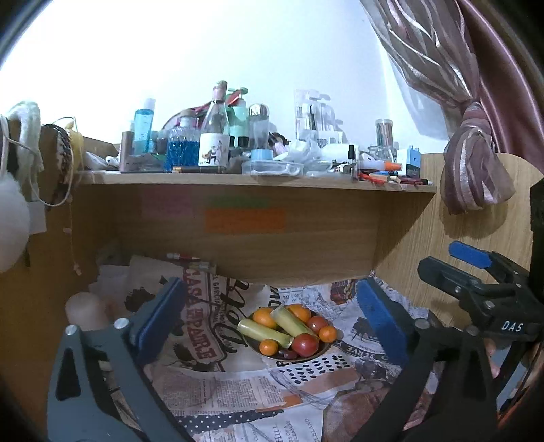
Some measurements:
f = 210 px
Operator: which one is more distant the spot at pixel <328, 277> or the spot at pixel <425, 182>
Robot: the spot at pixel <328, 277>
Operator: How far from the camera would you say the spot at pixel <207, 101> is?
Robot: 0.465 m
Operator: I need to know: is the spot at pixel <318, 232> over 0.83 m from the camera? True or false?
Robot: false
Operator: In this picture, how far from the camera is the spot at pixel <140, 250>?
Robot: 0.480 m
Operator: I want to know how far the spot at pixel <402, 79> is from the camera.
Robot: 0.467 m
